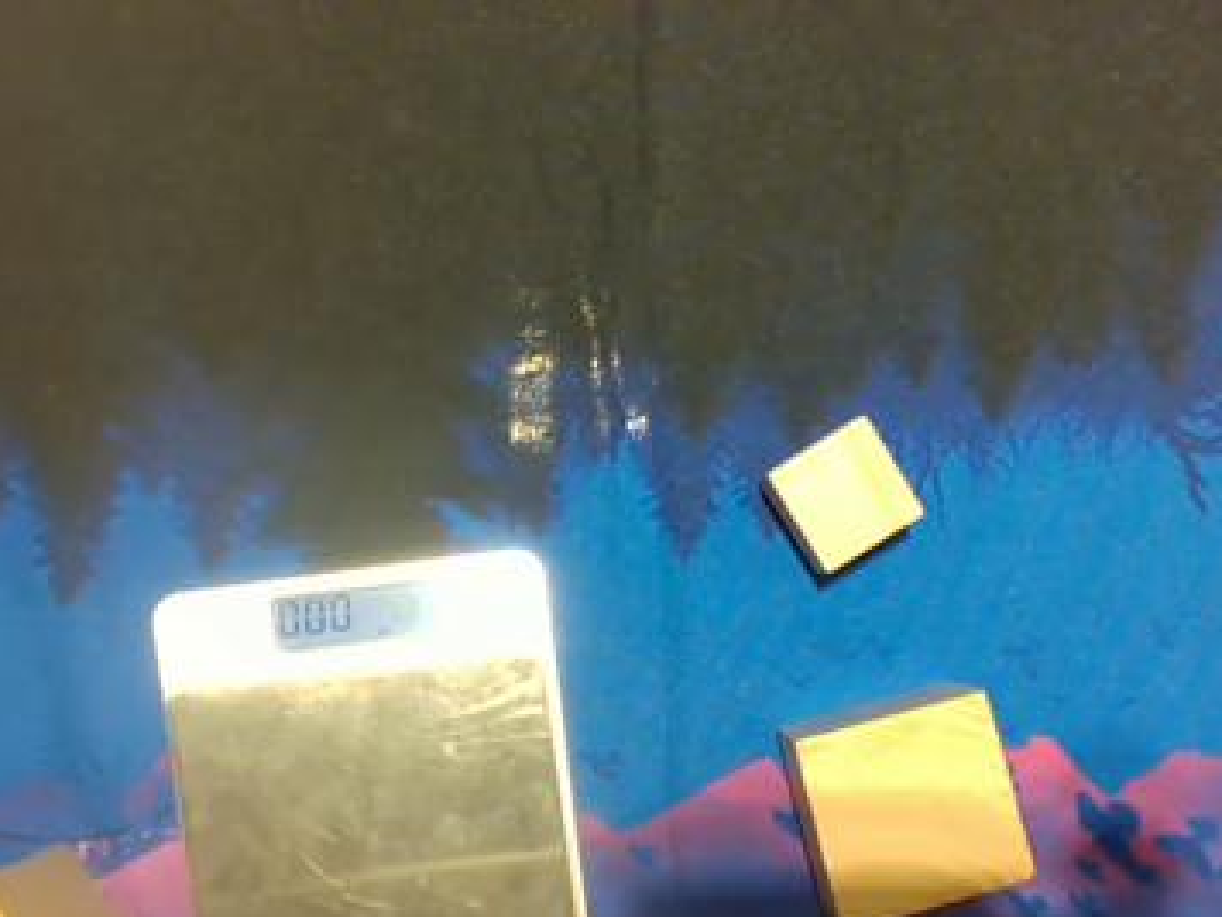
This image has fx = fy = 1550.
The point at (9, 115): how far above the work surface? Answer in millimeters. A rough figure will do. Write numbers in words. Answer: zero millimetres
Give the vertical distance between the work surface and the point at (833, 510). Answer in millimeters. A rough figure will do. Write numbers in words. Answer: thirty millimetres
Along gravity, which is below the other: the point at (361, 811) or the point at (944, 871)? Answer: the point at (361, 811)
